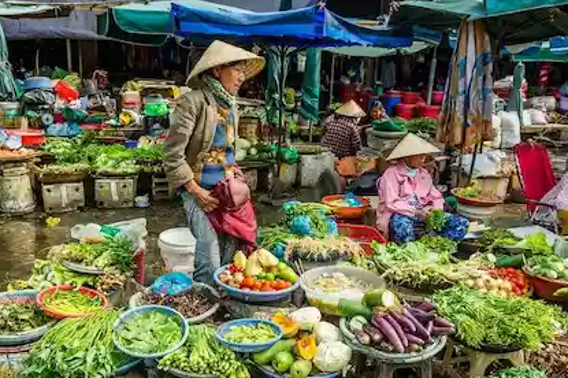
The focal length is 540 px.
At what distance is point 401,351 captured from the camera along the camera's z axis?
3.33m

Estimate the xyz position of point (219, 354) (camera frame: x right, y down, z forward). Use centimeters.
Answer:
(-42, 107, 347)

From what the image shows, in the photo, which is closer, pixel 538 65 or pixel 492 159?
pixel 492 159

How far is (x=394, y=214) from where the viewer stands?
5.70m

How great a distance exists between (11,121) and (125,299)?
6.33m

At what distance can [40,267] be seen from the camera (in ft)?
16.0

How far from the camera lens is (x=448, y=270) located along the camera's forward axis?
453cm

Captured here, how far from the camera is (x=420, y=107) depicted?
12731 millimetres

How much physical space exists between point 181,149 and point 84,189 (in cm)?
455

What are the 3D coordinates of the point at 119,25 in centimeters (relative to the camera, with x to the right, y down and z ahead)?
(-271, -269, 914)

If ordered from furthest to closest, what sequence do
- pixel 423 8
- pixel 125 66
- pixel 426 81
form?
pixel 426 81 → pixel 125 66 → pixel 423 8

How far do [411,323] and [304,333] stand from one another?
72cm

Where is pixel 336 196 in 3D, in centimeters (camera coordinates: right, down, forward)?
(66, 10, 691)

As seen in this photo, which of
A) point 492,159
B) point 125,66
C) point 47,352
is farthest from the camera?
point 125,66

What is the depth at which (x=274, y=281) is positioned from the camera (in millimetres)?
4156

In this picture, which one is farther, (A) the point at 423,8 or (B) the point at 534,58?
(B) the point at 534,58

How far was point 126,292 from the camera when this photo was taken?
4.77 meters

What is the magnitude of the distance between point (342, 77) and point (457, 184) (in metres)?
9.69

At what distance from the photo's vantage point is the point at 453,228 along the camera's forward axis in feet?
18.2

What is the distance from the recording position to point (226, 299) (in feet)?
14.0

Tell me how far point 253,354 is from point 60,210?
5252 millimetres

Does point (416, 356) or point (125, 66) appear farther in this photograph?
point (125, 66)

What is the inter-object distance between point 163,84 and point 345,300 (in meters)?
9.82
